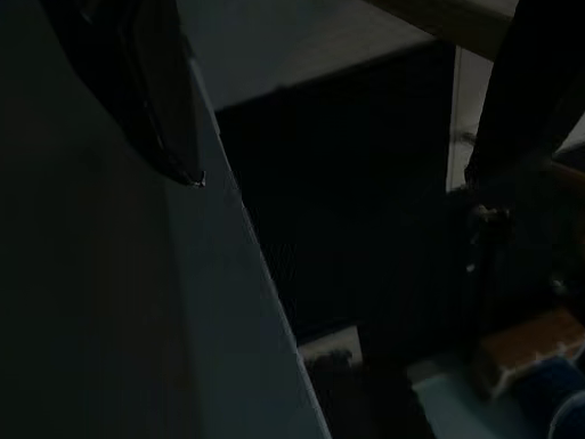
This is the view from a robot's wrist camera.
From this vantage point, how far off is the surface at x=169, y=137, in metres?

Maybe 0.09 m.

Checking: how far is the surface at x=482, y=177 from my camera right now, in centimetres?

About 10 cm from the camera.

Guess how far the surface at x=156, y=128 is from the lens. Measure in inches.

Close to 3 in.

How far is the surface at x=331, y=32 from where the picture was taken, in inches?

Around 33 in.

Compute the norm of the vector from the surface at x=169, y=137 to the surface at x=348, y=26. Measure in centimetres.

I get 84 cm.

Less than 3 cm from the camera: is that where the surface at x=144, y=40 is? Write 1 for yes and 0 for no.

0

